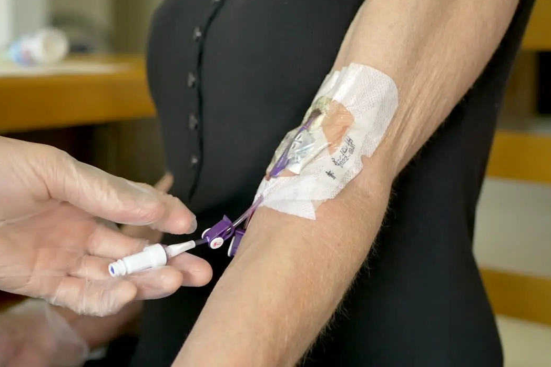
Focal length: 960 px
The camera depth at the adhesive dressing @ (336, 156) is 57.1 centimeters.
